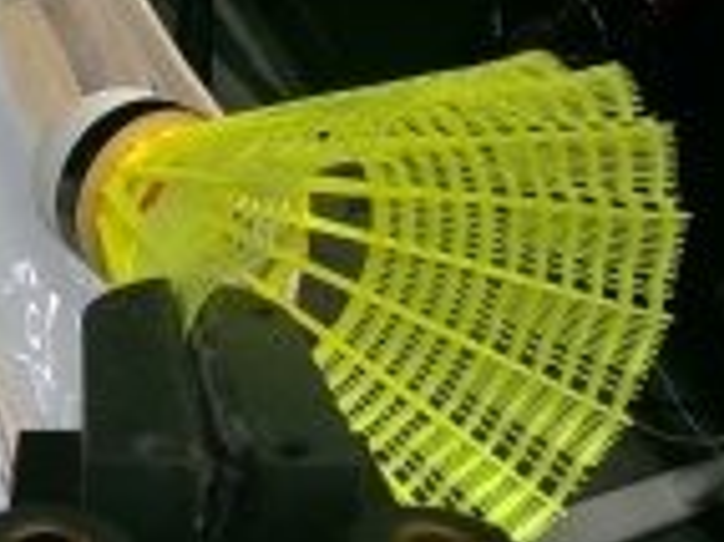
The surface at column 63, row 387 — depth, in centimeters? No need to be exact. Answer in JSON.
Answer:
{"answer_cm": 42}
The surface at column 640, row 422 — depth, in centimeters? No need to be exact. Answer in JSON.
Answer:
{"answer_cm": 173}
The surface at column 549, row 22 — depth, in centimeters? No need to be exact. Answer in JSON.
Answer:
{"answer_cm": 182}
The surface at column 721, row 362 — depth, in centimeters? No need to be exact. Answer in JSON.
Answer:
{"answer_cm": 194}
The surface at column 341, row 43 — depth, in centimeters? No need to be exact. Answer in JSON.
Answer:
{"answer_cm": 172}
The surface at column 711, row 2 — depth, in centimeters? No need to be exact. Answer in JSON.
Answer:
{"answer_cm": 179}
